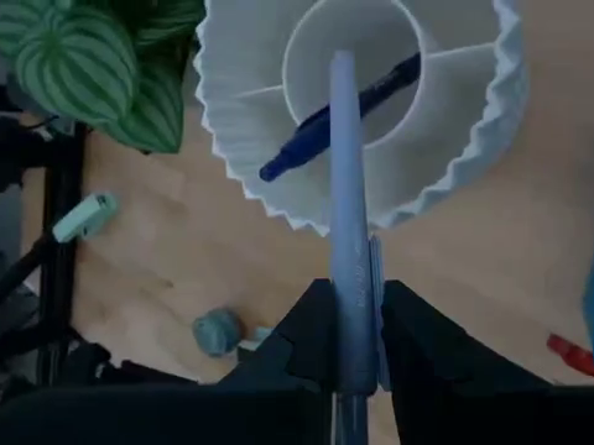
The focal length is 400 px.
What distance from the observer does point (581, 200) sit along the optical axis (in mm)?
300

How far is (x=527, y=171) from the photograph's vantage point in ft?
1.04

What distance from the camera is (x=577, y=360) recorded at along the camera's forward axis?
0.32 metres

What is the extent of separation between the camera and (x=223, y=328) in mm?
528

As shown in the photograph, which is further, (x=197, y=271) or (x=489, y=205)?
(x=197, y=271)

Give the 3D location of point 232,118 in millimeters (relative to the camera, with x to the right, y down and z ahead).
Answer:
(-27, -43, 168)

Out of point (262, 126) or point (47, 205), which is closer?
point (262, 126)

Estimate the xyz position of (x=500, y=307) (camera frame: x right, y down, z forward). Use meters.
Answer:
(0.182, 0.076, 0.348)

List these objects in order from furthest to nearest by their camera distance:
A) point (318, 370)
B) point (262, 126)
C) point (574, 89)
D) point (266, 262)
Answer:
1. point (266, 262)
2. point (574, 89)
3. point (262, 126)
4. point (318, 370)

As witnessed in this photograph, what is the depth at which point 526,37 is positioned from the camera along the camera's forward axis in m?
0.30

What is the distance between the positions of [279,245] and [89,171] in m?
0.41

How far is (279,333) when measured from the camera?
0.235ft

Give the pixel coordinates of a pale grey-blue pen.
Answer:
(344, 186)

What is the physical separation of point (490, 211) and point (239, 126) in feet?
0.85

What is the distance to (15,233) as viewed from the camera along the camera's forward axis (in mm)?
2231

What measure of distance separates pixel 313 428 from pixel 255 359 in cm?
1.4

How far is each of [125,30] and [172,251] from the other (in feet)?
1.46

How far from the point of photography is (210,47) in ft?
0.52

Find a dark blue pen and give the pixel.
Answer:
(311, 139)
